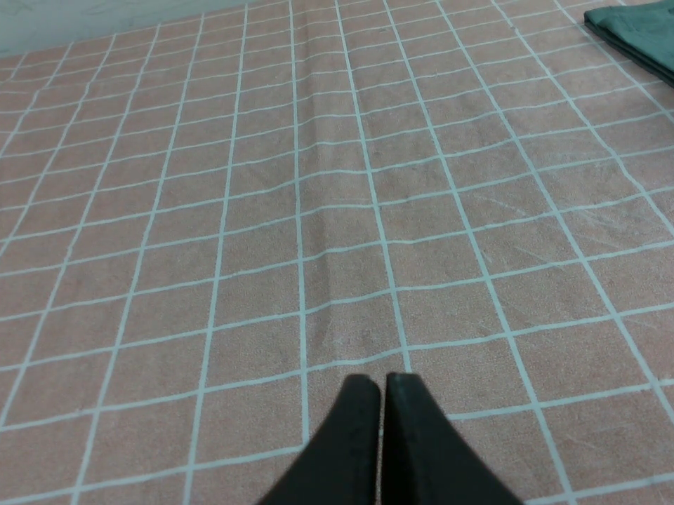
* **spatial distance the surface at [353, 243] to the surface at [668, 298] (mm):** 161
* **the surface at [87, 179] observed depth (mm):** 471
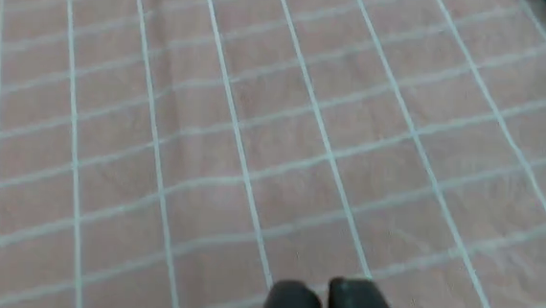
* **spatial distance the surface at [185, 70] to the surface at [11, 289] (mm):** 170
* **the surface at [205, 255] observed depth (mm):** 442
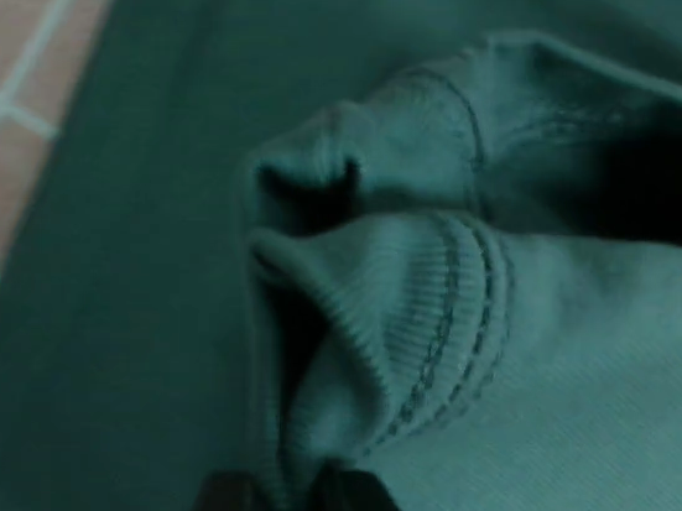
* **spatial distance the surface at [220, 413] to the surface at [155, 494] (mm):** 22
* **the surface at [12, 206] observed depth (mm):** 260
